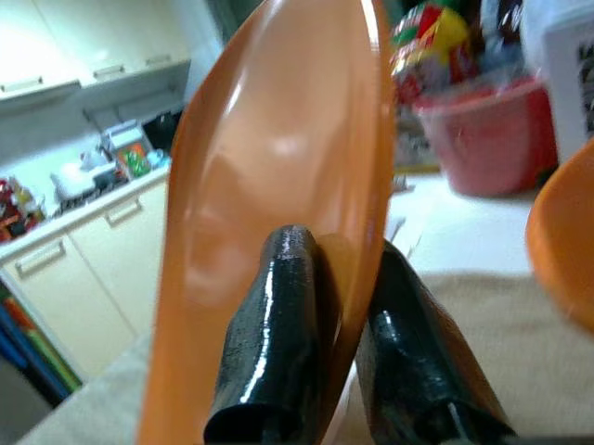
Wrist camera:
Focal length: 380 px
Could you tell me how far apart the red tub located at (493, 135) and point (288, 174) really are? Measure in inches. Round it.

8

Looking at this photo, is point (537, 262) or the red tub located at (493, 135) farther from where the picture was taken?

red tub located at (493, 135)

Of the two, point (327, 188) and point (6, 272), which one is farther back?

point (6, 272)

